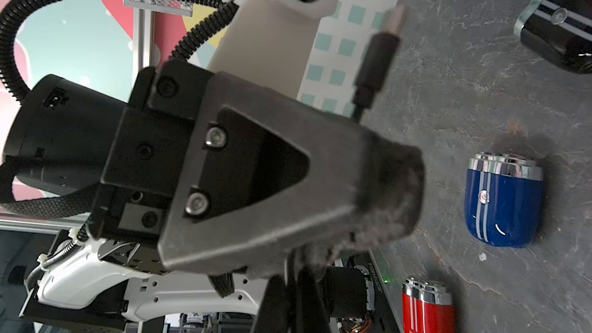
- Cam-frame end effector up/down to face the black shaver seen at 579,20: up
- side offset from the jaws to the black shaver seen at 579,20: 19.1cm to the right
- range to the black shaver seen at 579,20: 20.0cm
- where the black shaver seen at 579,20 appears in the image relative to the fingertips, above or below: above
